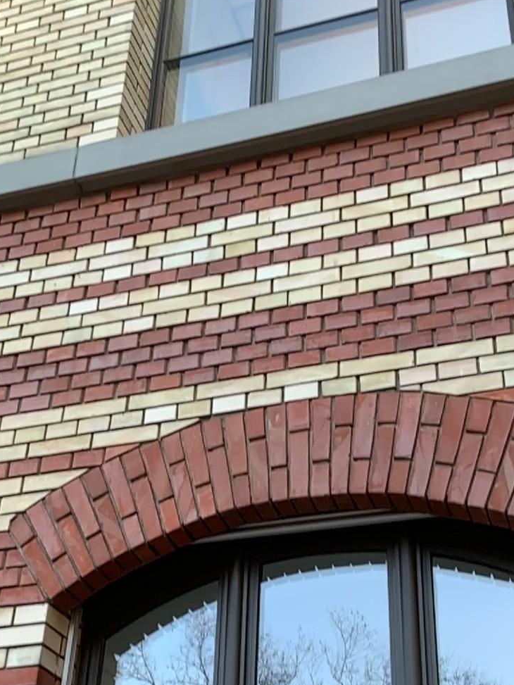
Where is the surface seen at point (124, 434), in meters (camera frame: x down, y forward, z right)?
(0.32, 3.90, -0.46)

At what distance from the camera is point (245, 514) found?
3577 mm

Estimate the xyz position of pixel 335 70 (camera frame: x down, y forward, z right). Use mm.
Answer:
(-1180, 4960, 341)

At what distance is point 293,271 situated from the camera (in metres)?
4.10

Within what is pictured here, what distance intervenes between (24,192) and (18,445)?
4.17ft

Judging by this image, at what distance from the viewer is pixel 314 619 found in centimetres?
460

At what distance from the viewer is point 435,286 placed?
3.85 meters

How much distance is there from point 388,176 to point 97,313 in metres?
1.21

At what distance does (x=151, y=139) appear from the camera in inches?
184

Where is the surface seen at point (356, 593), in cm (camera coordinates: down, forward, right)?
(104, 462, 41)

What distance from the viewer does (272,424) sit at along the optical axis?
372cm

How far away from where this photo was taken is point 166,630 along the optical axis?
4.09 metres

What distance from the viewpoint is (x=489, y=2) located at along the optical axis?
4686 mm

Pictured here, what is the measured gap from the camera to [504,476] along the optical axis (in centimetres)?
337
